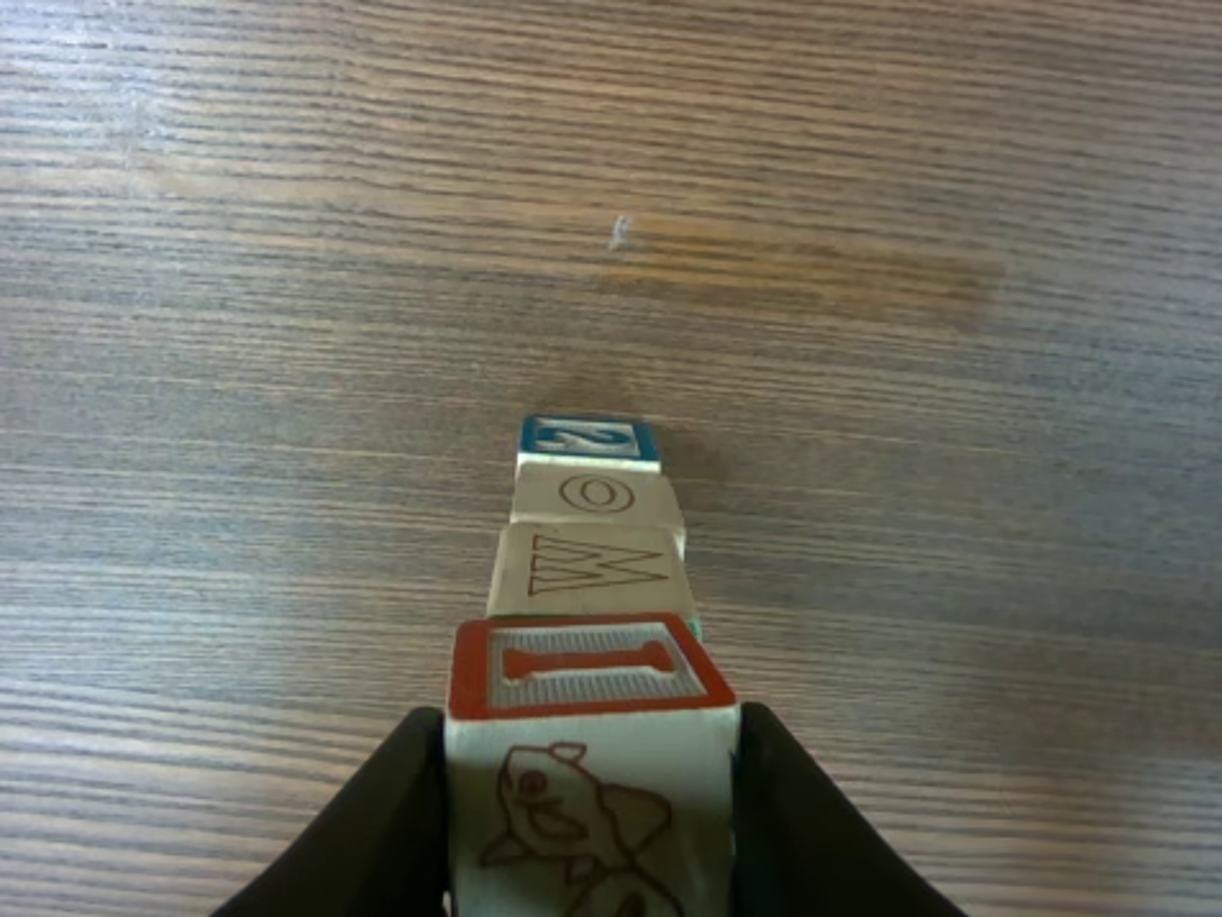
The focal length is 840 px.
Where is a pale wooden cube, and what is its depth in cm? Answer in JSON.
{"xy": [593, 703], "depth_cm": 8.5}
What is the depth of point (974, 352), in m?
0.193
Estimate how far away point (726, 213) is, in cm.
18.2
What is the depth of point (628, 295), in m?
0.187
